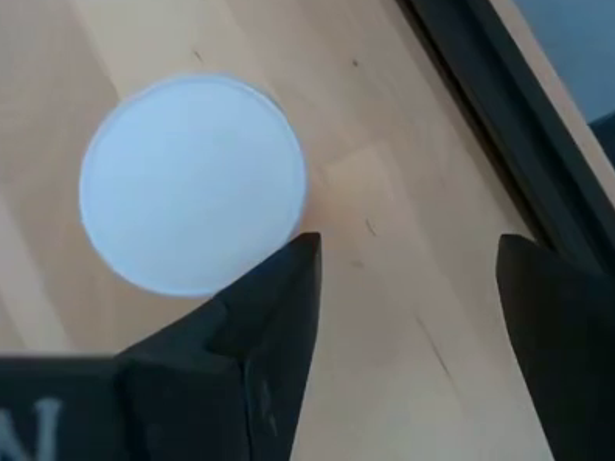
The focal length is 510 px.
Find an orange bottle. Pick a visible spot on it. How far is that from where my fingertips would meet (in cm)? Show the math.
Where the fingertips would meet: pixel (409, 265), depth ≈ 10.9 cm
Orange bottle: pixel (193, 183), depth ≈ 10.1 cm
Ahead = object depth - fingertip depth = 10.1 - 10.9 = -0.8 cm
Right of the fingertips ≈ -4.4 cm
Down from the fingertips ≈ -1.8 cm
Total distance = sqrt(ahead^2 + right^2 + down^2) = sqrt((-0.8)^2 + (-4.4)^2 + (-1.8)^2) = 4.8 cm
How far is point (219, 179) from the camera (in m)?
0.101
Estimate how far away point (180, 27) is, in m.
0.174
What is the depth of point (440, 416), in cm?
16.1
